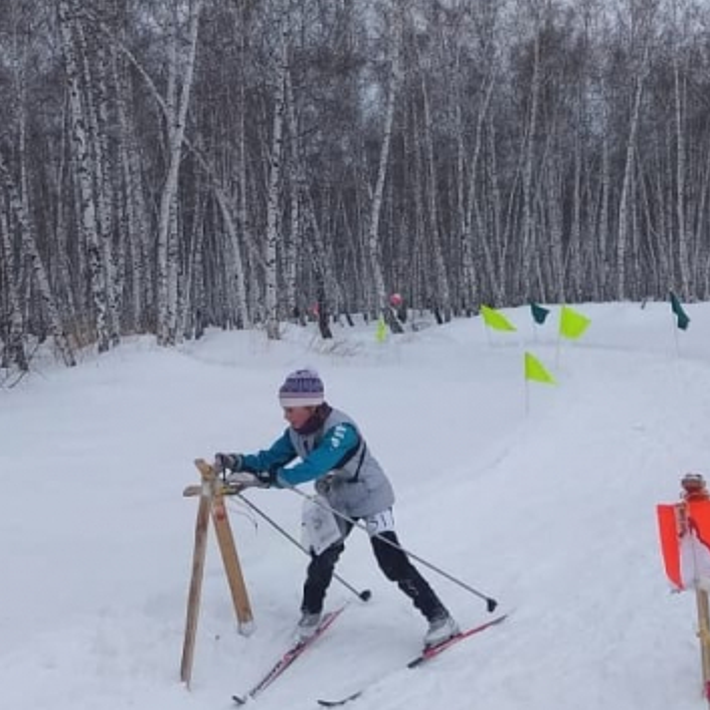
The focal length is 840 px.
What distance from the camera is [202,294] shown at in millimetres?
31970

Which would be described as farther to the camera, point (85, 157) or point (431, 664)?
point (85, 157)

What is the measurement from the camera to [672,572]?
3.62 m

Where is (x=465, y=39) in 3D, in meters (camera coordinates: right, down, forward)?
(3.50, -9.97, 25.75)

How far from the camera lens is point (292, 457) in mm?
5217

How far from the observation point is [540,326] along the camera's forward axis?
67.1ft

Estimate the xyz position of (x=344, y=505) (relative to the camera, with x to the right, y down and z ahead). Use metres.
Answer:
(-0.07, 0.89, 5.09)

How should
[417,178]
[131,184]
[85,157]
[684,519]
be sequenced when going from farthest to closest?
[417,178] > [131,184] > [85,157] > [684,519]

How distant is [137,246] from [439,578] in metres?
14.1

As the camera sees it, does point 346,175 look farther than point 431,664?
Yes

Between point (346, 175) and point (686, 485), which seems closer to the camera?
point (686, 485)

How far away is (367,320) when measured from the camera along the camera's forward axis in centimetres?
3191

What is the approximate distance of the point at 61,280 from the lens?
955 inches

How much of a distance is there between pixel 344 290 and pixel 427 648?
31086mm

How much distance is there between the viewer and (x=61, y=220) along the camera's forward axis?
21386 mm

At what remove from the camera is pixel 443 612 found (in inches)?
196

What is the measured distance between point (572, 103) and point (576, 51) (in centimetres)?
284

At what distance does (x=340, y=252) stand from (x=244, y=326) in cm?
1795

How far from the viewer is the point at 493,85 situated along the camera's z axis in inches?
1033

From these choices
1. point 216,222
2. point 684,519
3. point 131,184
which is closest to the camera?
point 684,519

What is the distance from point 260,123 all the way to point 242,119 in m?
3.06

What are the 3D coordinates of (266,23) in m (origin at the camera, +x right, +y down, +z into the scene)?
(-1.91, -7.17, 17.37)

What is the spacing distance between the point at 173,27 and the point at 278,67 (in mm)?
2253
